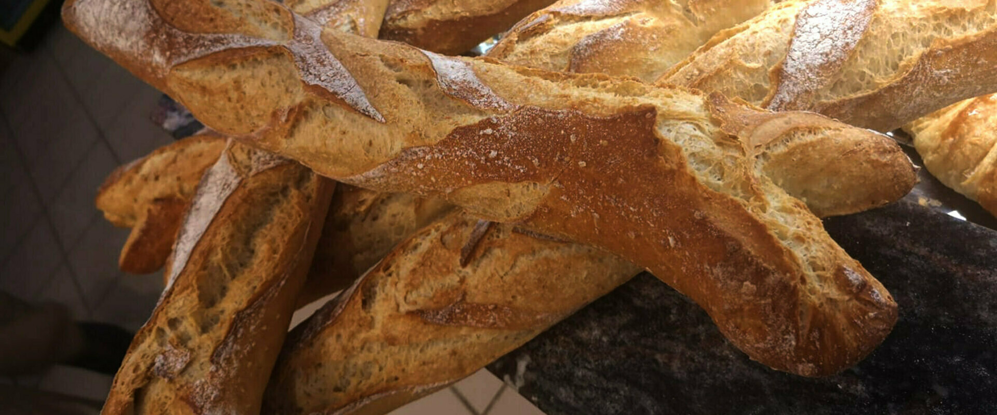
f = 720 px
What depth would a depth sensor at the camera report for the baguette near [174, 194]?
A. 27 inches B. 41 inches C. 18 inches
C. 18 inches
